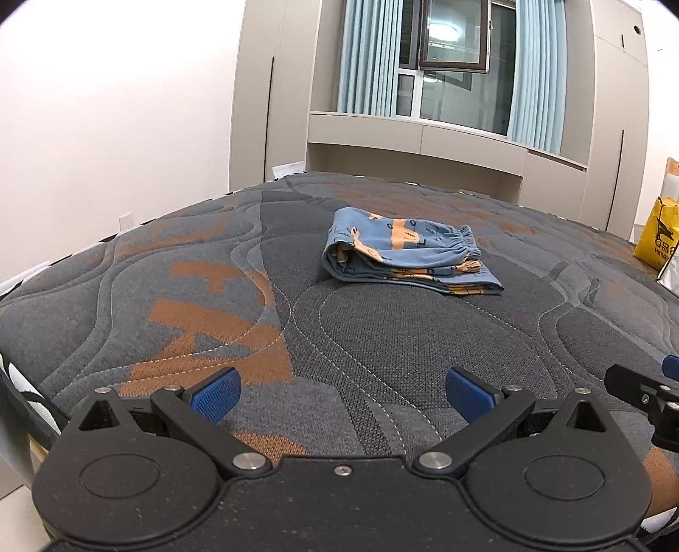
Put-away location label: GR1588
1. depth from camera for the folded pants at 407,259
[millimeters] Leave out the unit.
353
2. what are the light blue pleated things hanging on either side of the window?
Curtains
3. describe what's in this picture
A folded blue garment with orange patterns lies on a dark grey and brown quilted mattress, with a black gripper in front and a curtained window behind.
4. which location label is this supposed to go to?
It should go to GR1588.
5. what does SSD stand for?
Solid-state drive
